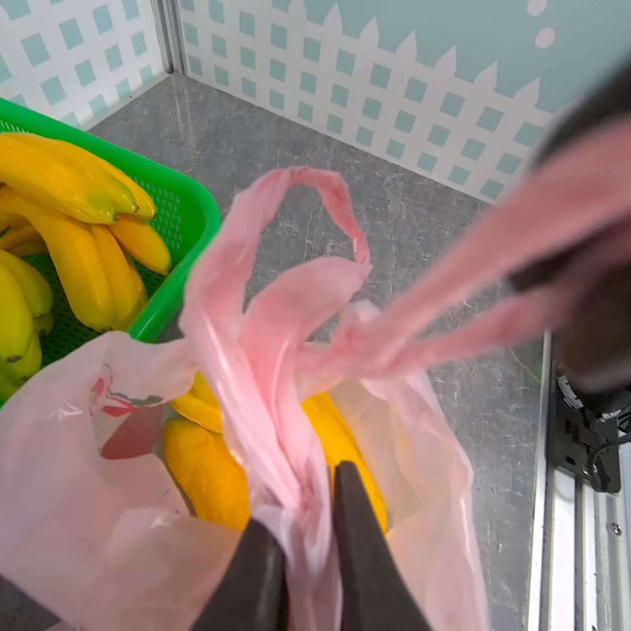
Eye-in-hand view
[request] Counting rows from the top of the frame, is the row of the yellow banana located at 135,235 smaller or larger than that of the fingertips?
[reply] smaller
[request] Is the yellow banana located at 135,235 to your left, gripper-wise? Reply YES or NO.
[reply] YES
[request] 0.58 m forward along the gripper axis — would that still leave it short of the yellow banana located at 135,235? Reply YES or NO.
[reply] NO
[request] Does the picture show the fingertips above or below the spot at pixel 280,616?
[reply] above
